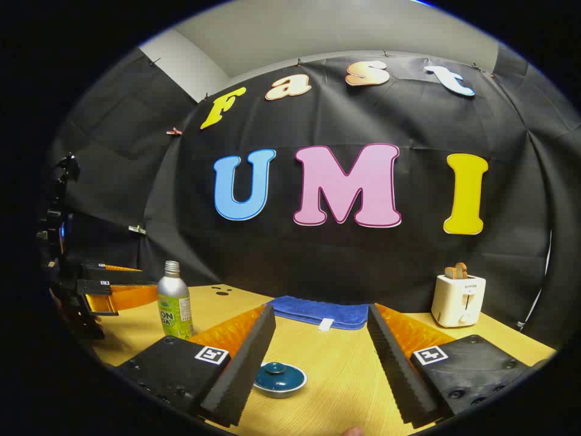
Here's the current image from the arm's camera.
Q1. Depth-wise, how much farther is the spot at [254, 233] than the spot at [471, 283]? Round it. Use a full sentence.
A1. From the camera, the spot at [254, 233] is more distant than the spot at [471, 283] by 57cm.

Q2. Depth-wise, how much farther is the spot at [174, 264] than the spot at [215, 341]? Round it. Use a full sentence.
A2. From the camera, the spot at [174, 264] is more distant than the spot at [215, 341] by 25cm.

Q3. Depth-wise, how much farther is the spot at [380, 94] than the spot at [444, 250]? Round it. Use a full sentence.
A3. From the camera, the spot at [380, 94] is more distant than the spot at [444, 250] by 15cm.

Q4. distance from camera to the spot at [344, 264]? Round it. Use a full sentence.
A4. By my estimate, the spot at [344, 264] is 70cm from the camera.

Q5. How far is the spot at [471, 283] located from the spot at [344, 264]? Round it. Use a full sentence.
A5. The distance of the spot at [471, 283] from the spot at [344, 264] is about 47cm.

